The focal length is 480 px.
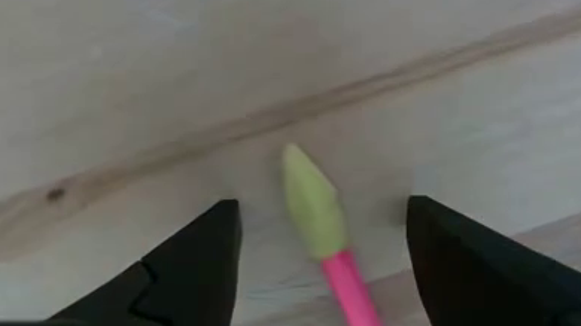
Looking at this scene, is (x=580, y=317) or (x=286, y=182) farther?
(x=286, y=182)

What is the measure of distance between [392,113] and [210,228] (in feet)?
0.165

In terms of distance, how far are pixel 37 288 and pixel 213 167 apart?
55 millimetres

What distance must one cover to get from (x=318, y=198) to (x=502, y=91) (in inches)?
1.93

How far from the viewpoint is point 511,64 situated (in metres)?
0.110

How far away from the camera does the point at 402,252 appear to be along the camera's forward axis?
0.397ft

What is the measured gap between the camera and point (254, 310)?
0.124 metres

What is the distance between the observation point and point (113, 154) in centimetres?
11.2

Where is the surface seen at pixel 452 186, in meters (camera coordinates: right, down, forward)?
(0.038, 0.006, 0.117)

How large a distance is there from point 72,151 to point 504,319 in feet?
0.310

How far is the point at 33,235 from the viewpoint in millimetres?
117

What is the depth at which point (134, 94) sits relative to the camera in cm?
10.9

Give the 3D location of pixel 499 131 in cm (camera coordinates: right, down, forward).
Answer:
(4.9, -0.7, 11.4)

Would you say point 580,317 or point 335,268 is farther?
point 335,268

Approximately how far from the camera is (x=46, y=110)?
109 mm

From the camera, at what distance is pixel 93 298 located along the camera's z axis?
6.4 cm

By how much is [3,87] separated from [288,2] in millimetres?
68

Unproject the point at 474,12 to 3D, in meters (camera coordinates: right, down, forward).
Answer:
(0.041, -0.033, 0.106)

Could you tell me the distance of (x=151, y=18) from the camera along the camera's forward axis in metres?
0.104

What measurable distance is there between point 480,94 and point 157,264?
8.0 cm

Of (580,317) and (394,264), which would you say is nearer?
(580,317)
